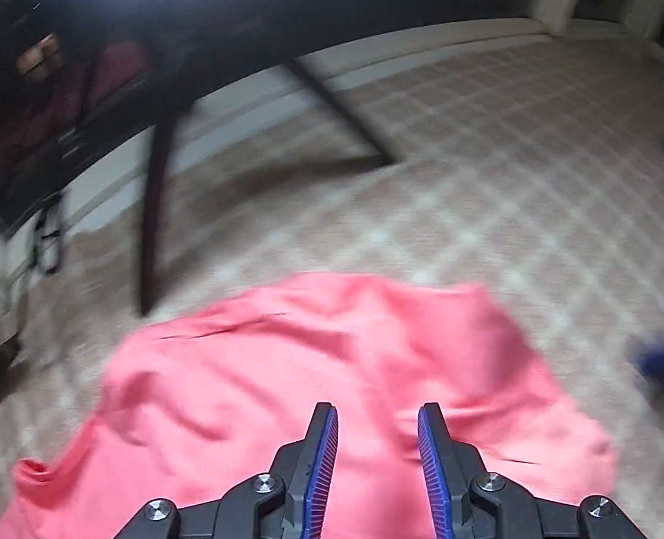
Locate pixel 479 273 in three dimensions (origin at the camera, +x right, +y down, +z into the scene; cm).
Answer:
(9.0, 0.1, 21.0)

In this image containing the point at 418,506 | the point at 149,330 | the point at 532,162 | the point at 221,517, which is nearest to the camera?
the point at 221,517

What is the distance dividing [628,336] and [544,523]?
19.9 cm

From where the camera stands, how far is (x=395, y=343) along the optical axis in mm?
180

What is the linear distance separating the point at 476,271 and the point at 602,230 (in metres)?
0.127

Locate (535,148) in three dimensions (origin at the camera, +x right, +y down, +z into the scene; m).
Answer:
(0.177, -0.115, 0.277)

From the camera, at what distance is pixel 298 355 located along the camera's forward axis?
0.182 meters

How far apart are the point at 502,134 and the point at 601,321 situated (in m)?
0.189

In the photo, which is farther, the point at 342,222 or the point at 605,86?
the point at 605,86

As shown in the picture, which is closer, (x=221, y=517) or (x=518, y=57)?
(x=221, y=517)

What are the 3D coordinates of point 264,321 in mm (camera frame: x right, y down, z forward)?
(-36, 27, 188)

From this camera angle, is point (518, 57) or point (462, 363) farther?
point (518, 57)

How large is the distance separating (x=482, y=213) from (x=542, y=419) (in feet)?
0.472

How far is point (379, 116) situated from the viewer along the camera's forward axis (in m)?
0.299

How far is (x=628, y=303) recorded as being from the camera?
191 millimetres

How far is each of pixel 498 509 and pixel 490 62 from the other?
0.470 metres

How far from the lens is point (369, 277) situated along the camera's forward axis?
0.201 m

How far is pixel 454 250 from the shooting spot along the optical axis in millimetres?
221

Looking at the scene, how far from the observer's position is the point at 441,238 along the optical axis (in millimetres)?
226

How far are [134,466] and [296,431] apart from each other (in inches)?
3.78

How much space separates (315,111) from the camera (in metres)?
0.309

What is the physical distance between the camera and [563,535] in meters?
0.048

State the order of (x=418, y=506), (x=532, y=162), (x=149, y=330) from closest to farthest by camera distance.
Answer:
(x=418, y=506) < (x=149, y=330) < (x=532, y=162)
